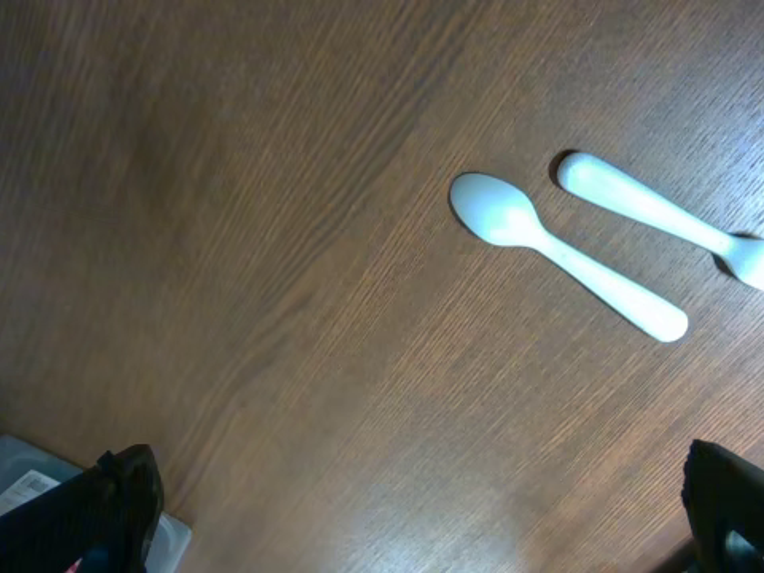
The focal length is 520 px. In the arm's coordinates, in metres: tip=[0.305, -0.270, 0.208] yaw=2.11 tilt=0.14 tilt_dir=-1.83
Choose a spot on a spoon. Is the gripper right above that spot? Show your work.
Spoon: at (494, 207)
Going straight down, the gripper lands at: (448, 225)
Gap right in the image ≈ 0.026 m
Gap up in the image ≈ 0.012 m
Image right, in the arm's axes = (cos(yaw), sin(yaw)) = (cos(2.11), sin(2.11)) = (-0.513, 0.858)
Image up, in the arm's axes = (-sin(yaw), cos(yaw)) = (-0.858, -0.513)
Move = gap right × image right + gap up × image up = 0.026 × (-0.513, 0.858) + 0.012 × (-0.858, -0.513) = (-0.024, 0.016) m
Target = tip + move = (0.305, -0.270) + (-0.024, 0.016) = (0.281, -0.254) m
Length of the move = √((-0.024)² + 0.016²) = 0.029 m
Lined up (within 0.02 m)? 0.029 ≥ 0.02, so no
